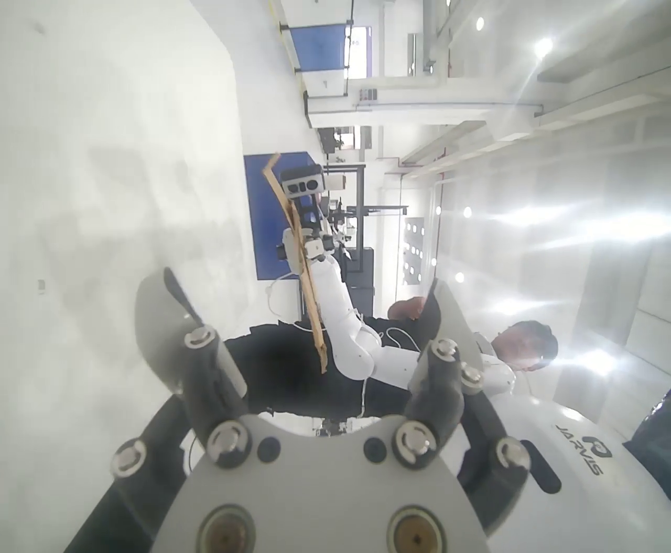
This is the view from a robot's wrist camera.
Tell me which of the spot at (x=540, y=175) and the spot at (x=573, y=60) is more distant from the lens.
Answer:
the spot at (x=540, y=175)
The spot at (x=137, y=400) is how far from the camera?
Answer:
approximately 28 cm
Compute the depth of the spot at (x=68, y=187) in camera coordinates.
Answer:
approximately 20 cm
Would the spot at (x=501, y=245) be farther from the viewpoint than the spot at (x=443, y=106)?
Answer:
yep
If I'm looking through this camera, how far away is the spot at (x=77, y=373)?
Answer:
approximately 21 cm
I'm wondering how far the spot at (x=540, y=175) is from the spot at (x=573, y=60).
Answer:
approximately 229 cm
